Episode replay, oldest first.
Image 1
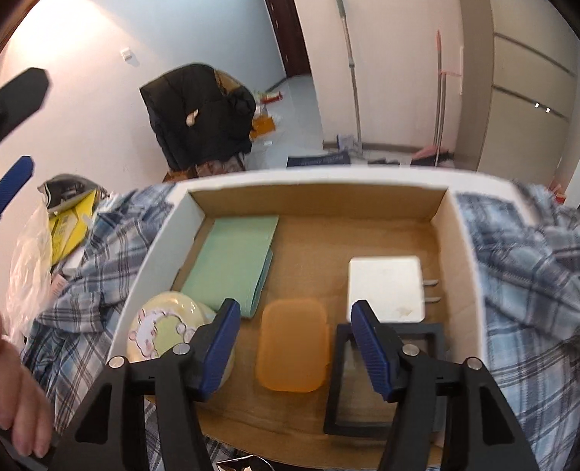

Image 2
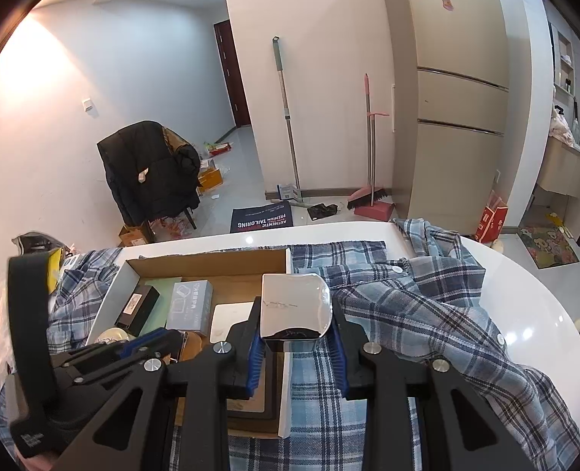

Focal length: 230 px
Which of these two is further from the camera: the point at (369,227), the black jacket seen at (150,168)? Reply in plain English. It would be the black jacket seen at (150,168).
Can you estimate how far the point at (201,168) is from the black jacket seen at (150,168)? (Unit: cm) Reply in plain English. Roughly 90.6 centimetres in a straight line.
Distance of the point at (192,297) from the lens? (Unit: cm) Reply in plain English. The depth is 23.6 centimetres.
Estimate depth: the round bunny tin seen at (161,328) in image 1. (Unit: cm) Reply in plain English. Estimated at 12.0 centimetres.
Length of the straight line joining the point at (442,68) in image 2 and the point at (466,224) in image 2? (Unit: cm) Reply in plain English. Close to 90.6 centimetres.
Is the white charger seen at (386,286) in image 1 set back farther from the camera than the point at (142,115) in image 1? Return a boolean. False
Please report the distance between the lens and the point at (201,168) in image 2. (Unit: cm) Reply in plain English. 202.8 centimetres.
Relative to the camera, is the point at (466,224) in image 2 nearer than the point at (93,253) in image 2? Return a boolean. False
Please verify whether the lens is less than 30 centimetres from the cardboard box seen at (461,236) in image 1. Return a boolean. True
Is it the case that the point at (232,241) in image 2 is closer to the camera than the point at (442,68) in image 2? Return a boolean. True
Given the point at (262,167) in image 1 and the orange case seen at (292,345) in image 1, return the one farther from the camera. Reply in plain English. The point at (262,167) in image 1, I'd say.
